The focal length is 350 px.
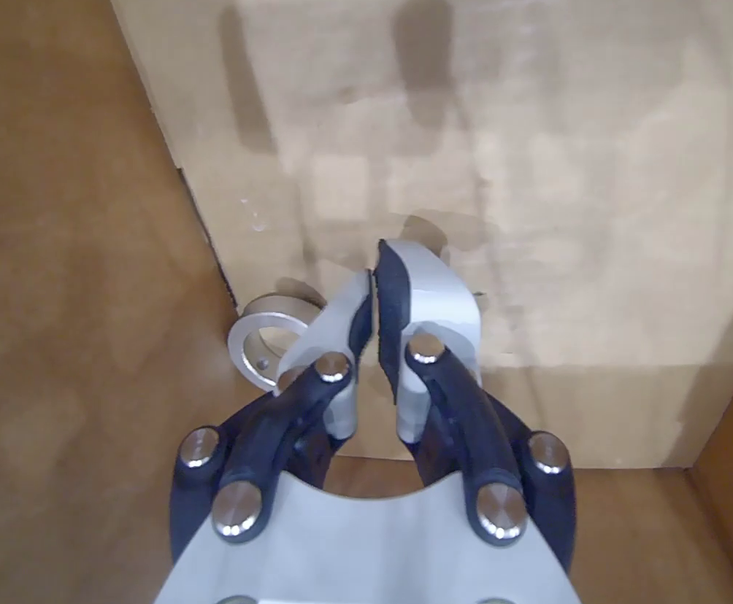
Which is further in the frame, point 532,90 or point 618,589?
point 618,589

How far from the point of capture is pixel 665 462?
175 mm

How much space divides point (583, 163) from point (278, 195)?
0.102 meters

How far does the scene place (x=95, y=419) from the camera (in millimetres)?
102

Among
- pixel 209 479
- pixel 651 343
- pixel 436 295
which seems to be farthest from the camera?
pixel 651 343

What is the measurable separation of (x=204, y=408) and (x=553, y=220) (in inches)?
5.91

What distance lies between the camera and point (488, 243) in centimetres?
12.0

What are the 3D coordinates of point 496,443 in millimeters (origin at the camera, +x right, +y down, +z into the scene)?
(25, 28, 68)

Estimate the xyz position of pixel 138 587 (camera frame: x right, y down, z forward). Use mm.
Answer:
(-73, 92, 115)

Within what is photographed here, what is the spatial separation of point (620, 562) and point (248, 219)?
0.224 metres

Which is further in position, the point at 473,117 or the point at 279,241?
the point at 279,241

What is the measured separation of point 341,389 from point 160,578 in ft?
0.343

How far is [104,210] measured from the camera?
0.337 ft

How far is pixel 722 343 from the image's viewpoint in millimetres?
126

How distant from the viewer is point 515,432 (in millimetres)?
76

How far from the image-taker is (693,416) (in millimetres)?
152

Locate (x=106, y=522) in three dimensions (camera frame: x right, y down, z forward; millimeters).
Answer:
(-76, 65, 106)

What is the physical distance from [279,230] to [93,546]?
4.35 inches

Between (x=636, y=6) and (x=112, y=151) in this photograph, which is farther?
(x=112, y=151)

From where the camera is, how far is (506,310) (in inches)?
5.33

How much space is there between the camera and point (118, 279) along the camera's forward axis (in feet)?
0.355

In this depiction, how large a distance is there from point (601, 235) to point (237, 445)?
12.2 cm

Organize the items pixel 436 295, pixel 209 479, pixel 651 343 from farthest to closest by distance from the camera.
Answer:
pixel 651 343 > pixel 436 295 > pixel 209 479
